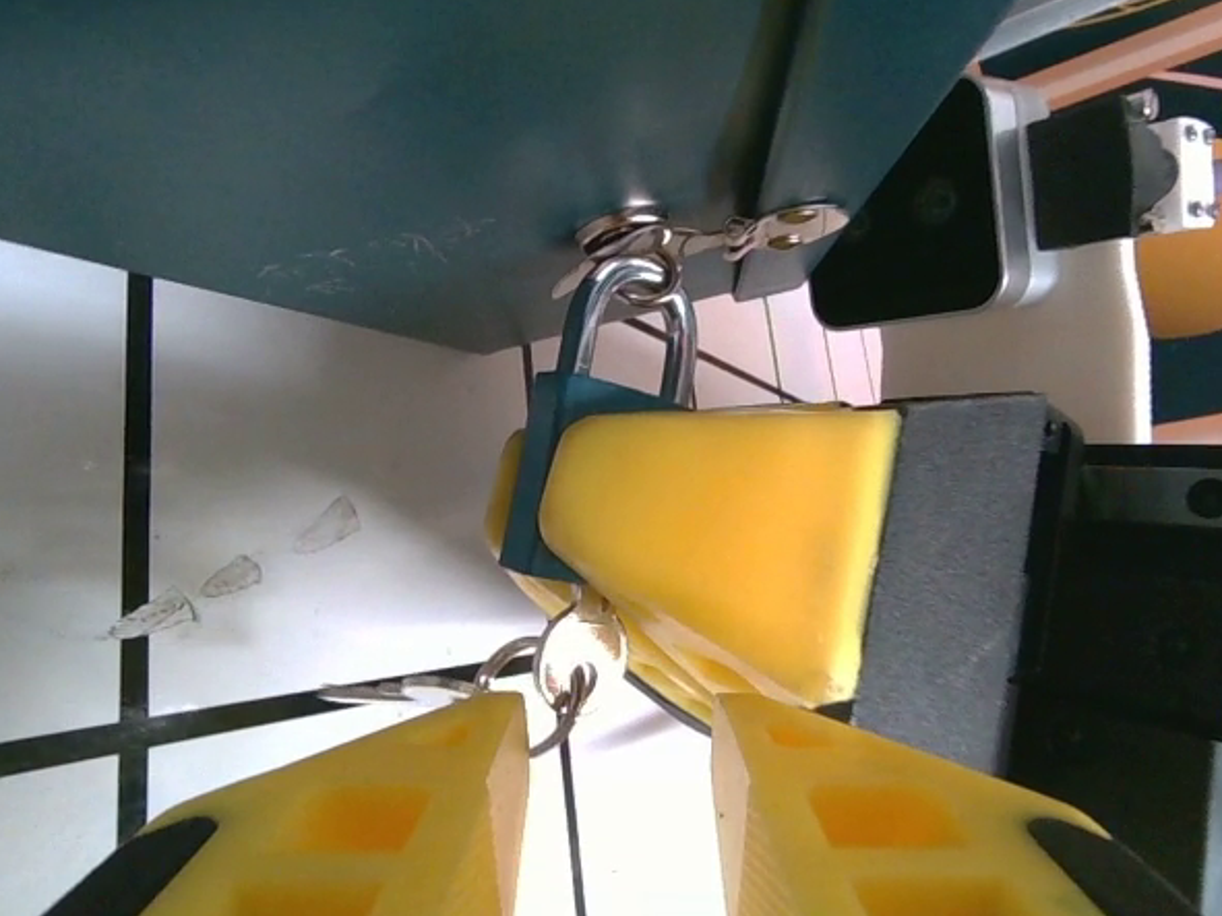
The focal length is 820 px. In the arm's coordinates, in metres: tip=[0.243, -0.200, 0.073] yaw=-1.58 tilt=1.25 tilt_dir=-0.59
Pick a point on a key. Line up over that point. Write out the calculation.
Key: at (571, 646)
Spot straight below the gripper: (253, 752)
Gap right in the picture ≈ 0.001 m
Gap up in the picture ≈ 0.010 m
Picture right, in the arm's axes = (cos(yaw), sin(yaw)) = (cos(-1.58), sin(-1.58)) = (-0.009, -1.000)
Picture up, in the arm's axes = (-sin(yaw), cos(yaw)) = (1.000, -0.009)
Move = gap right × picture right + gap up × picture up = 0.001 × (-0.009, -1.000) + 0.010 × (1.000, -0.009) = (0.010, -0.001) m
New position = tip + move = (0.243, -0.200) + (0.010, -0.001) = (0.253, -0.201) m
Distance to move = √(0.010² + (-0.001)²) = 0.010 m
Lined up to begin with (within 0.02 m)? 0.010 < 0.02, so yes
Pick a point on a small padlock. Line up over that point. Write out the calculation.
Small padlock: at (536, 478)
Spot straight below the gripper: (253, 752)
Gap right in the picture ≈ -0.014 m (measured in the arm's xy plane; from this camera angle, the point appears right of the landing spot)
Gap up in the picture ≈ 0.027 m
Picture right, in the arm's axes = (cos(yaw), sin(yaw)) = (cos(-1.58), sin(-1.58)) = (-0.009, -1.000)
Picture up, in the arm's axes = (-sin(yaw), cos(yaw)) = (1.000, -0.009)
Move = gap right × picture right + gap up × picture up = -0.014 × (-0.009, -1.000) + 0.027 × (1.000, -0.009) = (0.027, 0.014) m
New position = tip + move = (0.243, -0.200) + (0.027, 0.014) = (0.270, -0.186) m
Distance to move = √(0.027² + 0.014²) = 0.030 m
Lined up to begin with (within 0.02 m)? 0.030 ≥ 0.02, so no
